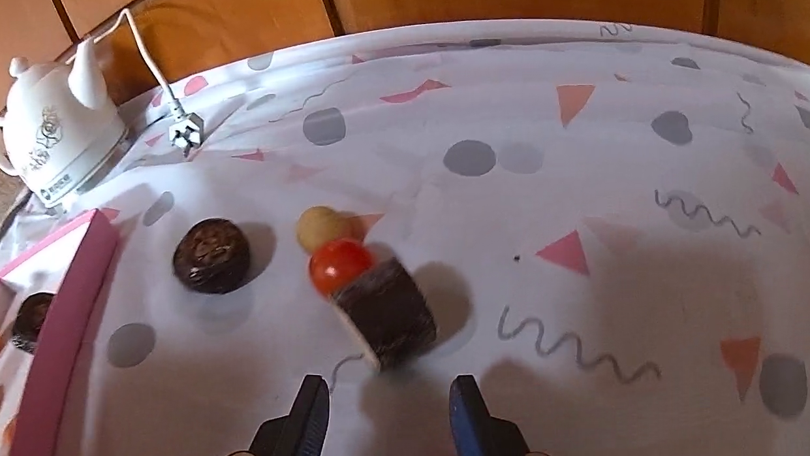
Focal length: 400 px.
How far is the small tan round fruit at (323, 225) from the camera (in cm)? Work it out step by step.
Physical span ≈ 2.5 cm
Edge pixels: (296, 236), (345, 217)
Span in the image = √((345 - 296)² + (236 - 217)²) = 53 px
Depth = focal length × physical span / span in the image = 400 × 2.5 / 53 = 18.9 cm
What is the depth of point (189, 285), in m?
0.19
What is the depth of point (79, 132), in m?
0.32
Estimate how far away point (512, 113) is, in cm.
22.5
